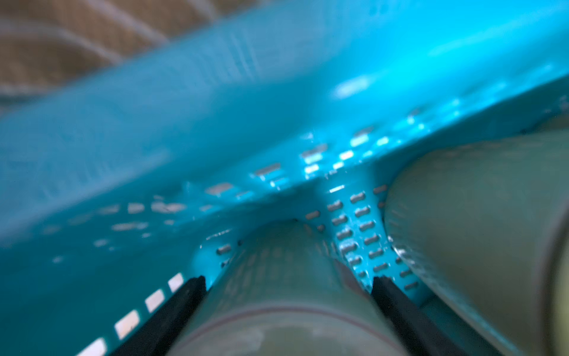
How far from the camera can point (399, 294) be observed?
8.1cm

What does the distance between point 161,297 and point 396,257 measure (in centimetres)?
13.4

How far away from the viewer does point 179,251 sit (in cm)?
11.3

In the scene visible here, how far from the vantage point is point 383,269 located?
0.13 m

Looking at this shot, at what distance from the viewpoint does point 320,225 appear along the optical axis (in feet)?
0.42

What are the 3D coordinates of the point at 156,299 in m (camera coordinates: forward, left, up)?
(0.094, 0.062, -0.055)

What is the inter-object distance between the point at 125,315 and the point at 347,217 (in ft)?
0.39

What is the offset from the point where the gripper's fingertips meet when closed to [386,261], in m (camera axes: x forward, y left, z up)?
(0.034, -0.064, -0.001)

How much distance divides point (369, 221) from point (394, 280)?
0.134 ft

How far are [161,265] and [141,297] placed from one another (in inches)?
0.58

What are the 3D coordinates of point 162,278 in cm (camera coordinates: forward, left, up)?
(10.0, 6.2, -4.8)

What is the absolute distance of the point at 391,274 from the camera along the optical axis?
0.13 meters

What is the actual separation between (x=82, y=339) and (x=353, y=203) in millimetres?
131

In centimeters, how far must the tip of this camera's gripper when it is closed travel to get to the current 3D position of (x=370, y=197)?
7.1

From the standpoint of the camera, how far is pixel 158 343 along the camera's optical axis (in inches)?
2.59

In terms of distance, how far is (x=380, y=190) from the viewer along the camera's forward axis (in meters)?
0.12

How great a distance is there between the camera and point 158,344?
0.07 metres

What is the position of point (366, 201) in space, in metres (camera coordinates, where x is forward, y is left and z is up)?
(0.126, -0.050, -0.015)

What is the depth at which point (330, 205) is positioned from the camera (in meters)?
0.13
